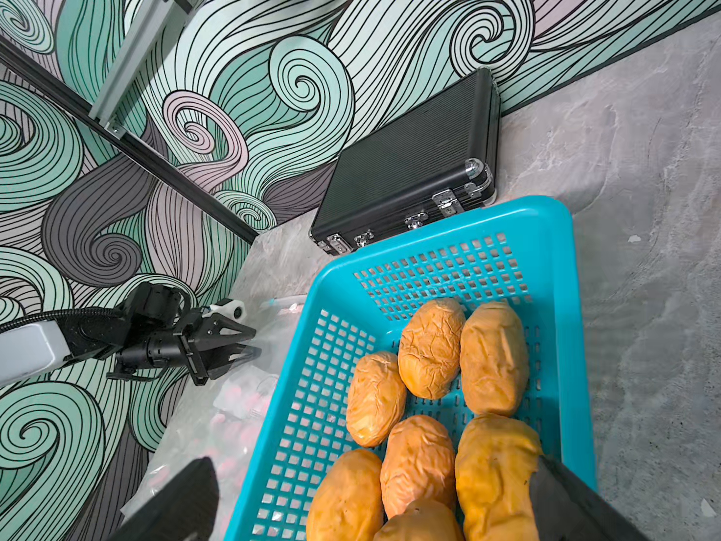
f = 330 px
the black case near column 408, row 167 left/right of gripper:
right
L/R of the teal basket near column 457, row 227 w.r.t. gripper:
right
fingertip plane to the teal basket near column 457, row 227 (metres):
0.214
